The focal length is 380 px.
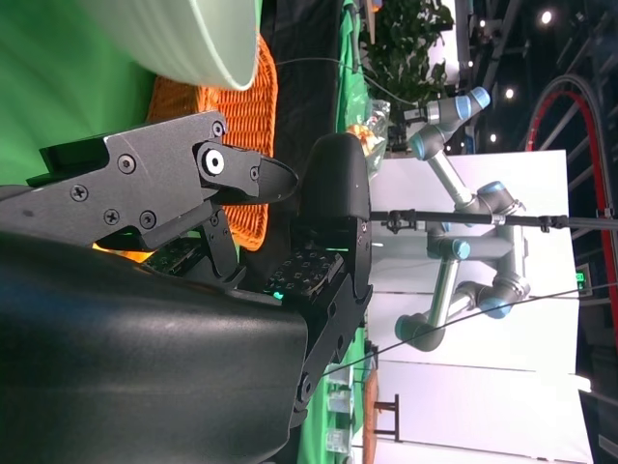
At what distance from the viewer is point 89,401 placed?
6.0 cm

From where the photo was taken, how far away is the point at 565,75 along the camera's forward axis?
12.907 feet

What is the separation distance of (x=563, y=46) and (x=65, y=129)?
5.243m

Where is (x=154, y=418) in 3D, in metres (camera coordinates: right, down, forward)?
(-0.030, 0.035, 0.069)

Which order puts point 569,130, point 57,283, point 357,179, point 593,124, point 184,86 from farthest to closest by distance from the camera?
point 569,130, point 593,124, point 184,86, point 357,179, point 57,283

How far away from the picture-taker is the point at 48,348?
57 millimetres

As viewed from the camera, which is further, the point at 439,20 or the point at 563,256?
the point at 439,20

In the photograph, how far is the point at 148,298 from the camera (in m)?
0.070

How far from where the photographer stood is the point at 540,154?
1781mm

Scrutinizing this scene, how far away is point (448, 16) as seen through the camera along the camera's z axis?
3.631 metres

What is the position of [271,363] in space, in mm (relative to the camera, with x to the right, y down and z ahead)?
(-11, 33, 92)

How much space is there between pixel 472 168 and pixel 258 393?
1.940m

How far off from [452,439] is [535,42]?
4700mm

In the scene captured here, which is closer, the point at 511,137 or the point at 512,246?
the point at 512,246

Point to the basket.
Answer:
[246, 145]

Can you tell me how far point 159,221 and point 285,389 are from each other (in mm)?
56

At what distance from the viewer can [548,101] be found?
4.333 metres

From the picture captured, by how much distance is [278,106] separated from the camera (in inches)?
41.24
